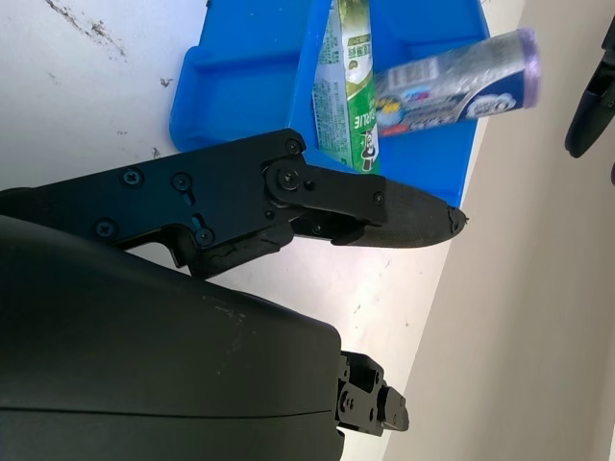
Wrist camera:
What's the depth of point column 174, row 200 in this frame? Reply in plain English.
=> Maybe 7.3 cm.
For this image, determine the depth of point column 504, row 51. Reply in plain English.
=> Around 24.3 cm.
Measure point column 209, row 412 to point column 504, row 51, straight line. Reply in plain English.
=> Close to 27.0 cm.
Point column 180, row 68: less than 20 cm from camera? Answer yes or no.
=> yes
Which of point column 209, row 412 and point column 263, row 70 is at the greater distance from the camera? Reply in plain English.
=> That would be point column 263, row 70.
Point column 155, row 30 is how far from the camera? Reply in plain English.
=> That's 14.8 cm.
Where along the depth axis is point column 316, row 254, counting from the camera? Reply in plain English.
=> Around 28.9 cm.
